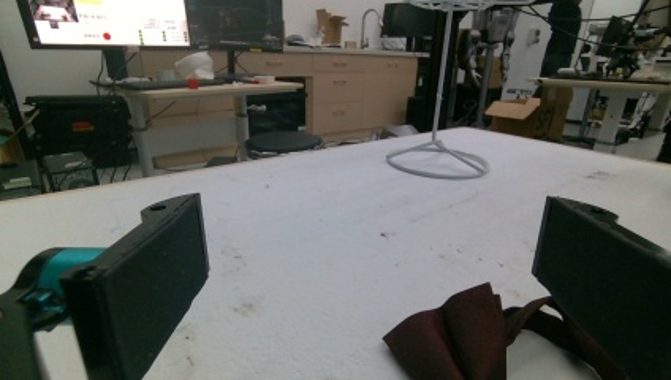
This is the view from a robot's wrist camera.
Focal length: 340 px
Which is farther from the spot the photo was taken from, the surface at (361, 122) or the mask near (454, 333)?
surface at (361, 122)
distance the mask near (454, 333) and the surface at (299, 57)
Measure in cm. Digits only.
293.0
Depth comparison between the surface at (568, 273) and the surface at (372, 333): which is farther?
surface at (372, 333)
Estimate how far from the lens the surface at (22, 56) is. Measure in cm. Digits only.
229.0
